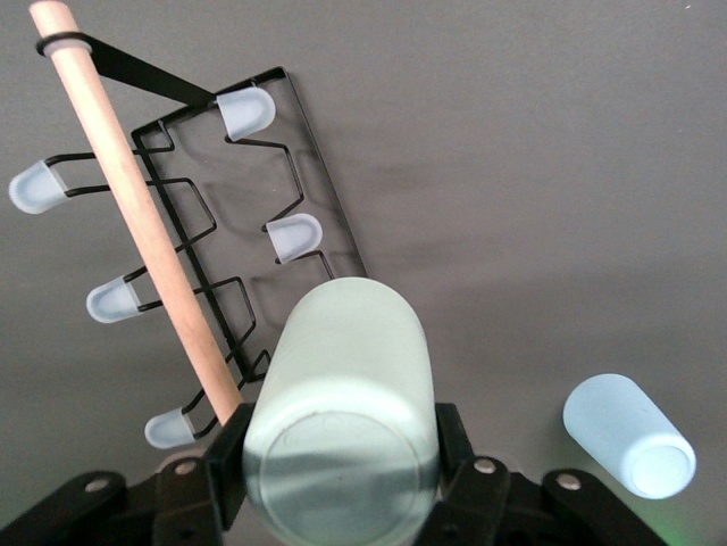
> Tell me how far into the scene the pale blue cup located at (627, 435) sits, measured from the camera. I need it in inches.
~13.1 inches.
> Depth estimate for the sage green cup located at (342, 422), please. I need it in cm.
~11.7 centimetres.
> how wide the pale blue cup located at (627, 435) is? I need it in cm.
~6.4 centimetres.
